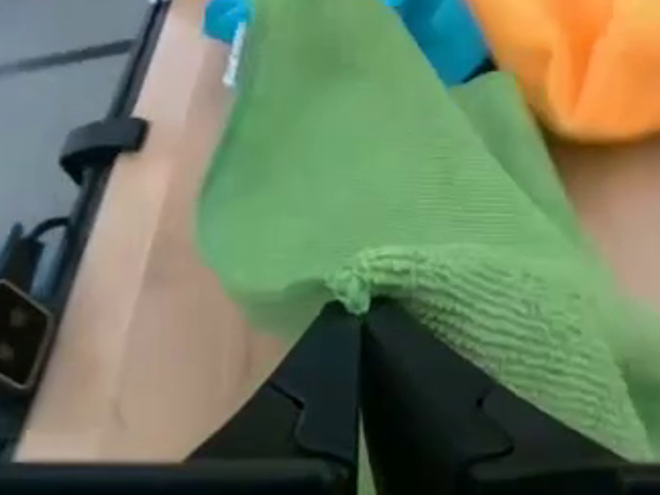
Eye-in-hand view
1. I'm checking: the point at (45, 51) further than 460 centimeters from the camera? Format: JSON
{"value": false}
